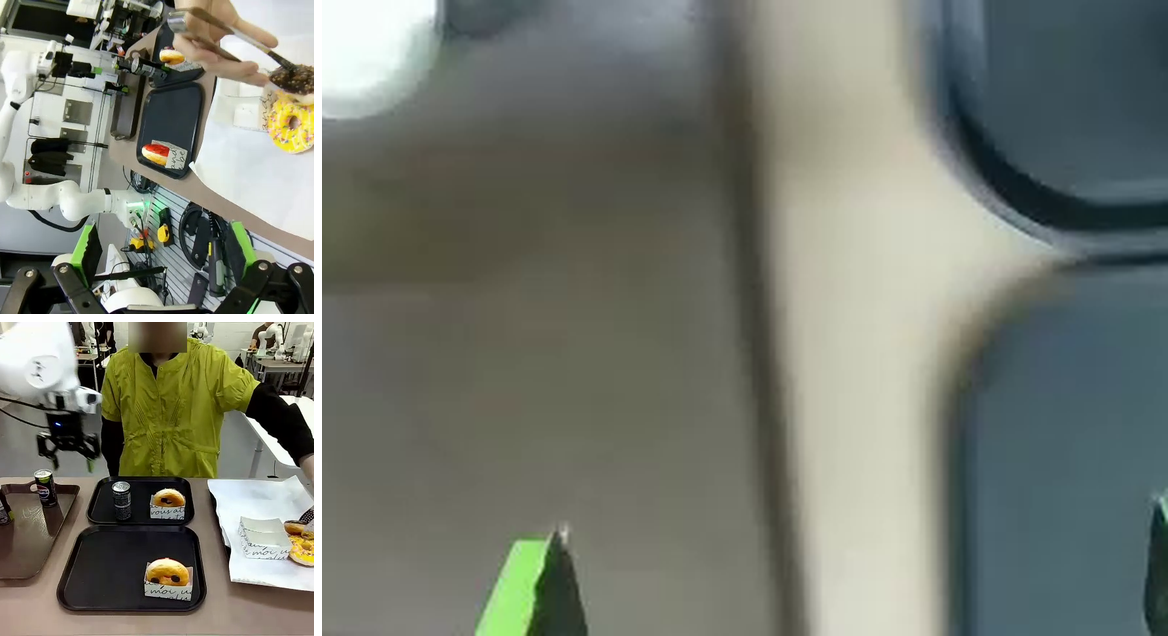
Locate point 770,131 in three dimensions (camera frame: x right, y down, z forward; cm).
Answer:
(0.8, -5.9, 32.6)

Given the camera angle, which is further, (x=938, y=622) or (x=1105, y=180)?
(x=938, y=622)

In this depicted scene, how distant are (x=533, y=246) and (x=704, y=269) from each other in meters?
0.058

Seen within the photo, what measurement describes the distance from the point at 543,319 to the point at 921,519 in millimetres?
157

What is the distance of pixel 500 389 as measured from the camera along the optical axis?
37.1 centimetres

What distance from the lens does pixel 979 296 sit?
34.4cm

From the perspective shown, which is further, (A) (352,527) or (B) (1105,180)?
(A) (352,527)

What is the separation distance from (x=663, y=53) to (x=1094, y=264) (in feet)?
0.519

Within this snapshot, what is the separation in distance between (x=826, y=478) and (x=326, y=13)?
24.5cm

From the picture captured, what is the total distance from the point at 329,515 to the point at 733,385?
18.4 centimetres

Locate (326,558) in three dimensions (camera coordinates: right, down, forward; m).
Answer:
(-0.180, 0.103, 0.416)

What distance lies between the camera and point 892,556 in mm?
392

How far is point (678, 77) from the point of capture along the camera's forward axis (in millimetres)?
319

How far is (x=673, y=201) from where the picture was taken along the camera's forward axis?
1.102ft

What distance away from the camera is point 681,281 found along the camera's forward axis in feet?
1.140

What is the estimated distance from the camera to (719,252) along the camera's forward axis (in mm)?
342

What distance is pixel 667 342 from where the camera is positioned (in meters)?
0.358

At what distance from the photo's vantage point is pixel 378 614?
42.7cm

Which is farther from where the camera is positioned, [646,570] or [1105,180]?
[646,570]

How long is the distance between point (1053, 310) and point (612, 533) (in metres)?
0.185

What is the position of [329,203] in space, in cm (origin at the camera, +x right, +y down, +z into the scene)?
(-14.7, -3.8, 34.6)
